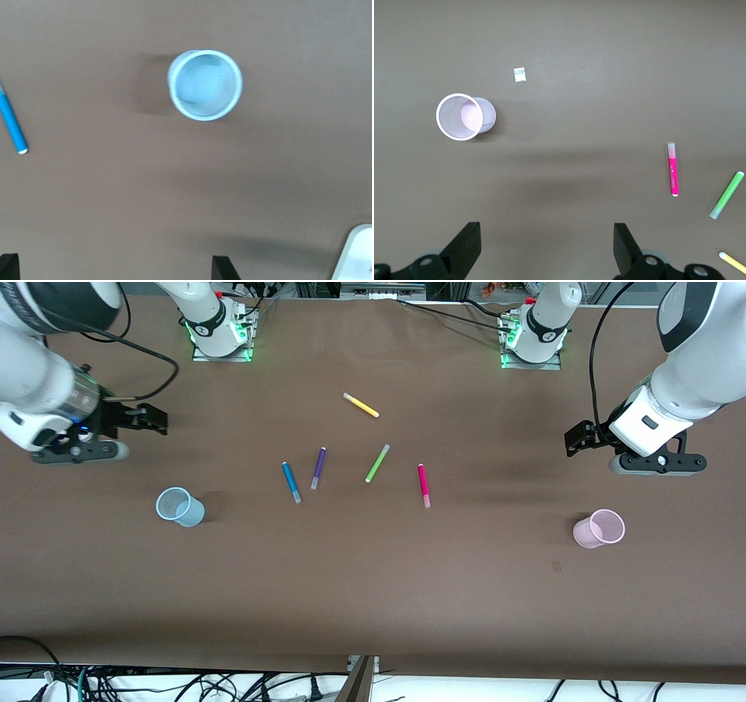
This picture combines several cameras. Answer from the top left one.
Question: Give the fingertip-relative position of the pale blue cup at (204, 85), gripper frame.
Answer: right: 4.4 inches, up: 4.4 inches, forward: 14.1 inches

